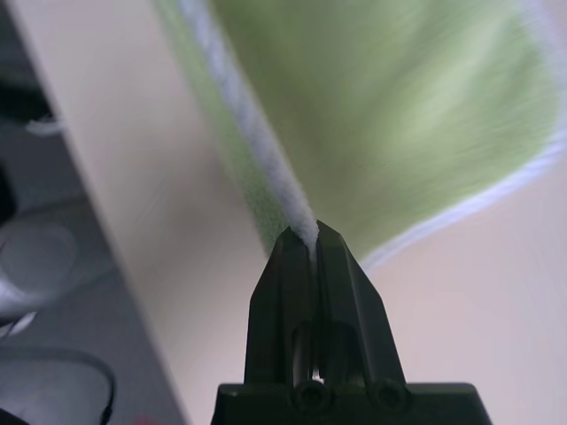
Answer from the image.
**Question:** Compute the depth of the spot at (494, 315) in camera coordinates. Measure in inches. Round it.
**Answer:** 7 inches

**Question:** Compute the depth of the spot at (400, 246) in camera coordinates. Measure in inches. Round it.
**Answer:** 7 inches

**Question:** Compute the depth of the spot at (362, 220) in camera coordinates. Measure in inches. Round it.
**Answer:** 7 inches

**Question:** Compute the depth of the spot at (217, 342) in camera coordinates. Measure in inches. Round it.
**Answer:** 7 inches

